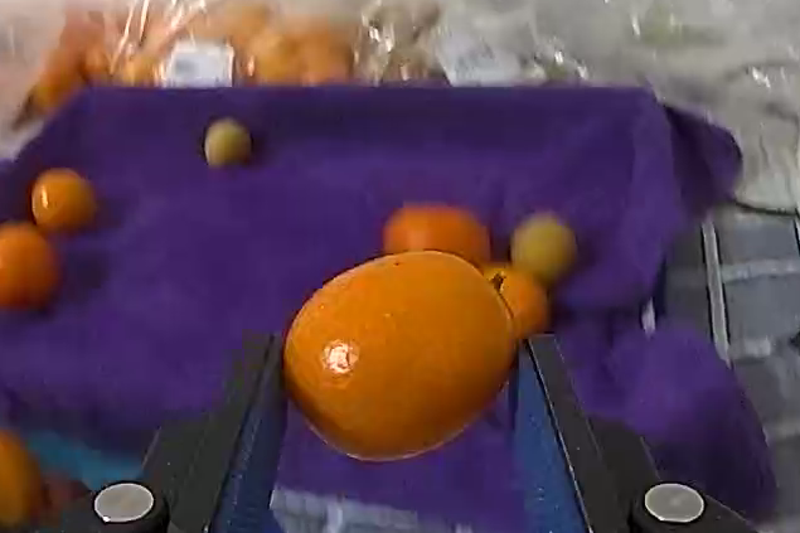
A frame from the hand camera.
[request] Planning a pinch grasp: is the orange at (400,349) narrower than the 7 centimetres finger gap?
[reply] yes
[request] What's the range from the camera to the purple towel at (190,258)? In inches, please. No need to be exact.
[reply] ~14 inches
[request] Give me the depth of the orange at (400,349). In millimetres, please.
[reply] ~108 millimetres
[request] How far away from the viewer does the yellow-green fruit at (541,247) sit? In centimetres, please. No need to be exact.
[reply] ~30 centimetres
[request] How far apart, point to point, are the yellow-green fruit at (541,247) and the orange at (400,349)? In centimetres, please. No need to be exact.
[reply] ~20 centimetres
